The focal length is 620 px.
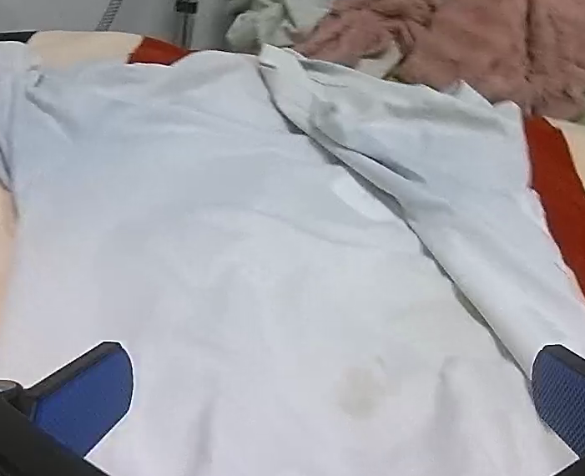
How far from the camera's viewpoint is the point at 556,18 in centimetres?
112.6

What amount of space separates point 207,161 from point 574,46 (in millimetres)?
1030

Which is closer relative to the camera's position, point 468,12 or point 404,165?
point 404,165

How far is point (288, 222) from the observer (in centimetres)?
41.3

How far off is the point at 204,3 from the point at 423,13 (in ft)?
2.029

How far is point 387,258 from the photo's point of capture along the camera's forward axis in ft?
1.345

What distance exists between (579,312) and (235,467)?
0.821 feet

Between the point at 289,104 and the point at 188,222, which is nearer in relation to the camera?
the point at 188,222

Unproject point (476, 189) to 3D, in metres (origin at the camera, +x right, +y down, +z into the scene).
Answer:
(0.163, -0.042, 0.531)

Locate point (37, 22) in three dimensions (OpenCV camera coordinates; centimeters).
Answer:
(-74.0, -60.3, 159.9)

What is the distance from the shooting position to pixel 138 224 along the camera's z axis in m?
0.375

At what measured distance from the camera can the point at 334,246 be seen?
0.405 metres

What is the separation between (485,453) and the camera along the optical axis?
11.30 inches

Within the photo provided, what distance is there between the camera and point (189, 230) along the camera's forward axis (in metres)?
0.382

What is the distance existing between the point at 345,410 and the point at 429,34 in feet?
3.150

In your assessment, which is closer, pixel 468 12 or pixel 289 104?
pixel 289 104

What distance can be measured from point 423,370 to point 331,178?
0.657 ft

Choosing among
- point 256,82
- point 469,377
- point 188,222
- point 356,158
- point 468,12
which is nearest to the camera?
point 469,377

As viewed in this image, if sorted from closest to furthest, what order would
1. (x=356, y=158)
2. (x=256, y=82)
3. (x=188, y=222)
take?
1. (x=188, y=222)
2. (x=356, y=158)
3. (x=256, y=82)

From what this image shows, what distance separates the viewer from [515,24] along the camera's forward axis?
1.088 metres

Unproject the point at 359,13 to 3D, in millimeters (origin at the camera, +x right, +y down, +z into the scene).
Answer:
(133, -455, 1198)

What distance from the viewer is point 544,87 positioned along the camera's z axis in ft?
3.912

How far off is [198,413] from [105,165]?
0.204 meters
